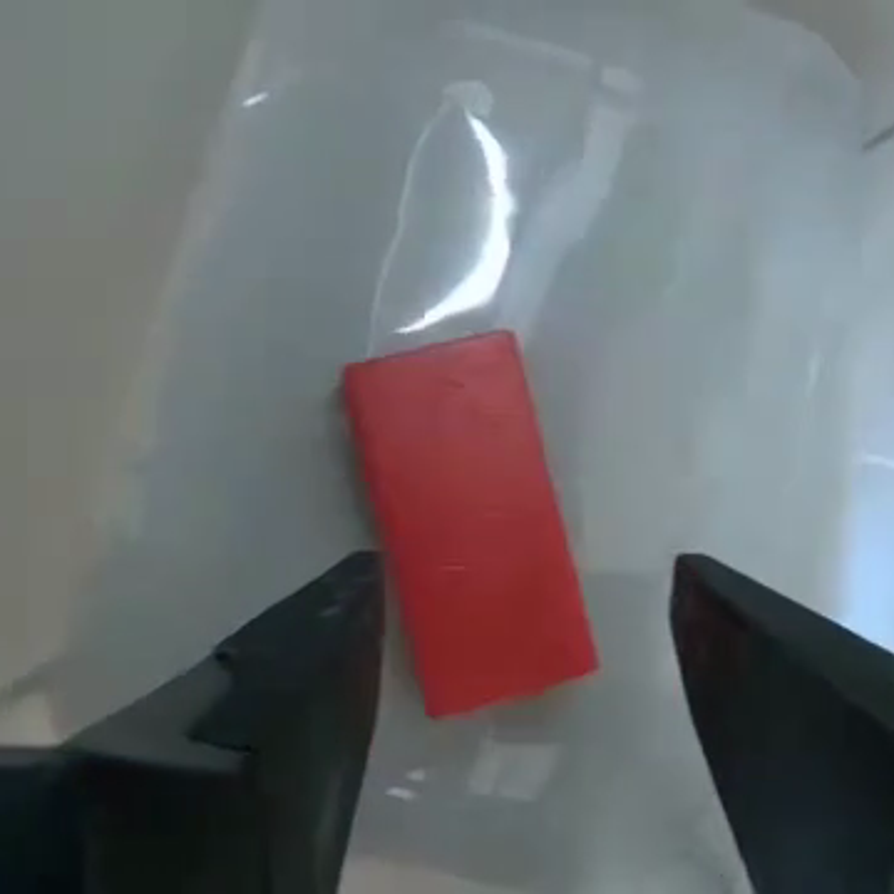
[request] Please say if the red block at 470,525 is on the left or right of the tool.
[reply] Left
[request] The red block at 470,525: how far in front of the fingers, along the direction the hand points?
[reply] About 24 millimeters
